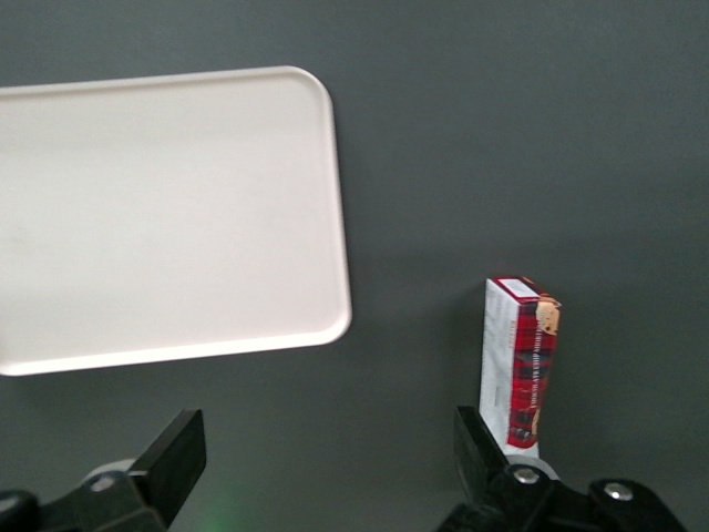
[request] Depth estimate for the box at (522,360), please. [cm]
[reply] 39.7 cm
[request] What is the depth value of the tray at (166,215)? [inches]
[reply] 16.3 in
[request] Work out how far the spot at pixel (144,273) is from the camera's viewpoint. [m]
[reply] 0.429 m
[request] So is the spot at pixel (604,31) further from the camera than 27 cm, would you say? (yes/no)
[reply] yes
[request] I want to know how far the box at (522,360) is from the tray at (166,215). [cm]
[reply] 36.4 cm
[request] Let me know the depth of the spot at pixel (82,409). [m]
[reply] 0.472 m
